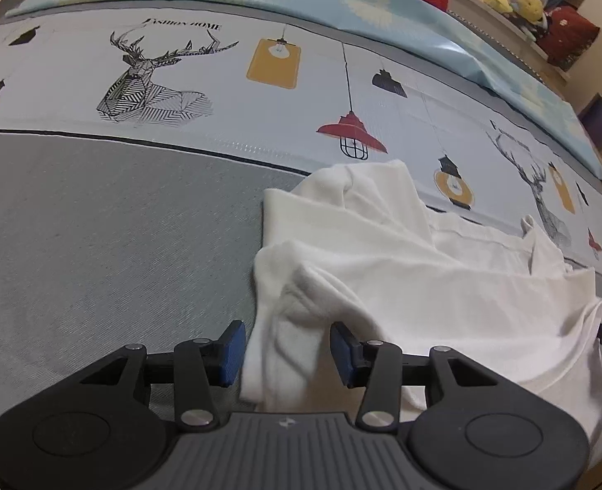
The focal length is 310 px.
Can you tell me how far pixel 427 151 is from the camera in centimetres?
35.7

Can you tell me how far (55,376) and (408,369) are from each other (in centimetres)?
21.7

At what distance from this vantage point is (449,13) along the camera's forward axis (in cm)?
87.8

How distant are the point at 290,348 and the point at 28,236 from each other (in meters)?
0.225

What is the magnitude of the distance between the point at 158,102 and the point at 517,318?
1.450 ft

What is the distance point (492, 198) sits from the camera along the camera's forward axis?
36.3 cm

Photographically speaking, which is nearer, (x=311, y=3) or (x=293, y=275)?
(x=293, y=275)

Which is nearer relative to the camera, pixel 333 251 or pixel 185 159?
pixel 333 251

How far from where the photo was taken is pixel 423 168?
339 mm

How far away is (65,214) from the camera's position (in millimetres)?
195

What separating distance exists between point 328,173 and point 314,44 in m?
0.303

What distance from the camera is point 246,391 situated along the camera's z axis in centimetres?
16.6

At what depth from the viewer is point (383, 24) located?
49.3 cm

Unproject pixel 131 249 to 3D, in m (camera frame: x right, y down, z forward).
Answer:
(-0.124, 0.003, 0.201)

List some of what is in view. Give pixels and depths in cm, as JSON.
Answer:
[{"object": "grey bedspread", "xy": [90, 234], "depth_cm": 19.6}, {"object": "small white garment", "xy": [402, 266], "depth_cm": 22.6}]

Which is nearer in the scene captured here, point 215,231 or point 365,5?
point 215,231

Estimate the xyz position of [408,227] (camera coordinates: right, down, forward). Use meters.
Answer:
(0.096, -0.016, 0.263)

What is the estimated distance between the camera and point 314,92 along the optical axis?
341mm
